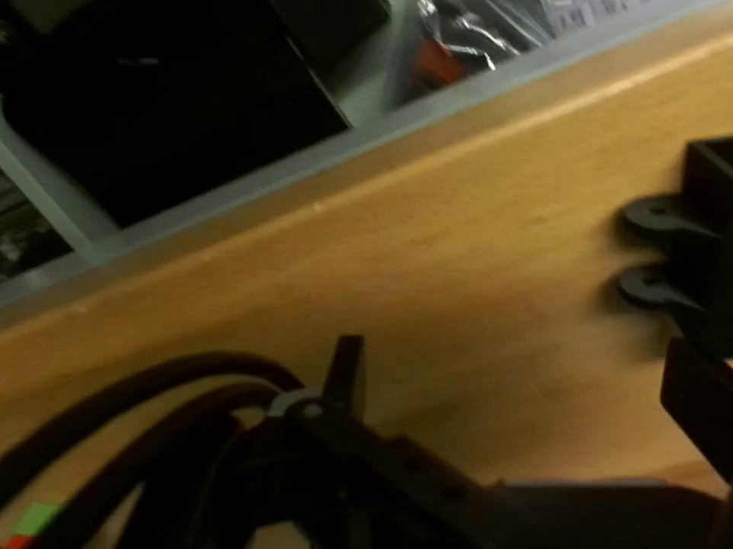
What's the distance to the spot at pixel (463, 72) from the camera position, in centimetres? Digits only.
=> 29.6
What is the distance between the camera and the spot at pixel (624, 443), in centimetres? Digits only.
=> 28.2
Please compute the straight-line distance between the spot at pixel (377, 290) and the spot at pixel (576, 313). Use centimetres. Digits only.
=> 8.7
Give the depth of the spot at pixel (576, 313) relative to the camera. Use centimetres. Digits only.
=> 23.8
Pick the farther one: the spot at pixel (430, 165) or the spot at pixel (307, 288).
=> spot at pixel (307, 288)
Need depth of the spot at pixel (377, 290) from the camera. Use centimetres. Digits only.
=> 23.7
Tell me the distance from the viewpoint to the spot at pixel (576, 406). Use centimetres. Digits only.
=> 26.9
